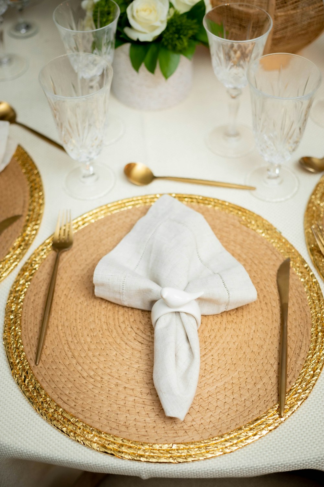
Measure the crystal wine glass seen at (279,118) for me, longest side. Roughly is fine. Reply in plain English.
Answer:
I'd guess 184 mm.
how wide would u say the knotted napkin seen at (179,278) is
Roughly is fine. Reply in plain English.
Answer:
Around 175 mm across.
